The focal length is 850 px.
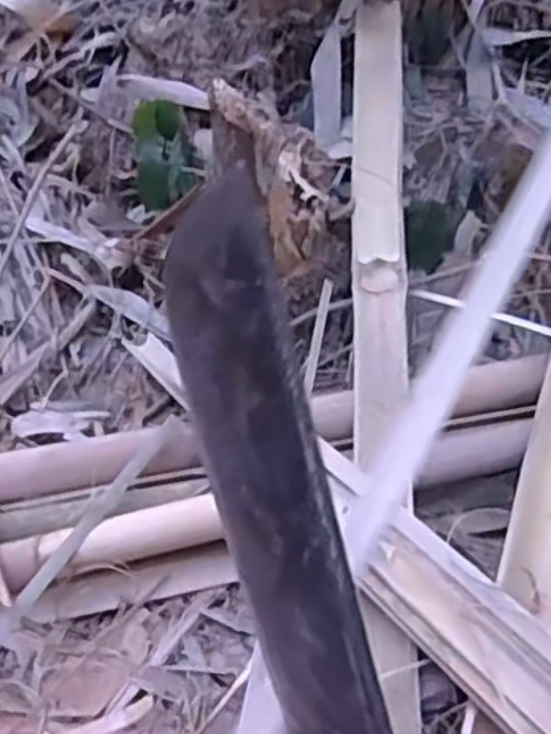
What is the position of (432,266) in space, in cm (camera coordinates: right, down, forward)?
(16.7, -10.6, 92.9)

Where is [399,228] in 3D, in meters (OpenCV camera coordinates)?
(0.124, -0.139, 0.880)

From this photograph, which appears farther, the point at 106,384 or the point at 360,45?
the point at 360,45

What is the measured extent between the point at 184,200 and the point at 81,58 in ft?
1.210

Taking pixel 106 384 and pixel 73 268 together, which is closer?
pixel 106 384

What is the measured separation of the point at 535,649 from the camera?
2.034 ft

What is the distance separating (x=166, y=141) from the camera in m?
1.014

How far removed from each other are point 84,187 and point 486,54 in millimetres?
516

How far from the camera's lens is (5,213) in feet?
3.435

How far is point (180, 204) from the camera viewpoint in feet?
3.341

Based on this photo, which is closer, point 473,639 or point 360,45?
point 473,639

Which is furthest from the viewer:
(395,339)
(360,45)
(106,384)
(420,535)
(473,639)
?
(360,45)

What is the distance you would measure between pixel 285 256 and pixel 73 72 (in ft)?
1.822

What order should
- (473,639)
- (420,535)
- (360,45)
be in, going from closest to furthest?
(473,639) < (420,535) < (360,45)

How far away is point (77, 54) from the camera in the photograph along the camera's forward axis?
4.038 feet

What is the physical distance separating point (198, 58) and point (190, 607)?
0.683m

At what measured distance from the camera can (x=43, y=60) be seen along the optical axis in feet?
4.030

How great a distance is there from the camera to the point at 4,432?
2.838 feet

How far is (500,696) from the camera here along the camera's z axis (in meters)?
0.598

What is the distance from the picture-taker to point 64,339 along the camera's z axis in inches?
37.40

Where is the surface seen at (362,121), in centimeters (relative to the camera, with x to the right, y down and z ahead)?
(9.4, -26.9, 95.8)

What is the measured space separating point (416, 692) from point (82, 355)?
0.502 m

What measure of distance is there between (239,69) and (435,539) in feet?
2.072
